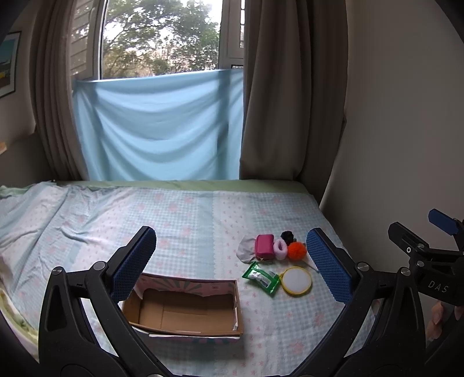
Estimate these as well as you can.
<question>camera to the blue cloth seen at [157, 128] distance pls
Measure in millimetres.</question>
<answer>~1056mm</answer>
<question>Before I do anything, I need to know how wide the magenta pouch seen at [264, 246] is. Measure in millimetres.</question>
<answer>~68mm</answer>
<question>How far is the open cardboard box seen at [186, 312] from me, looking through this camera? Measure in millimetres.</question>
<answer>~413mm</answer>
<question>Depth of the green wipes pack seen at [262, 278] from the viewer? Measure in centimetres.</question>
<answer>~50.2cm</answer>
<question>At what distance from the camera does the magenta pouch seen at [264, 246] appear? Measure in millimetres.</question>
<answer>~611mm</answer>
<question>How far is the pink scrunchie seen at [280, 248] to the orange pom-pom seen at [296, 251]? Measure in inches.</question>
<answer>~2.5in</answer>
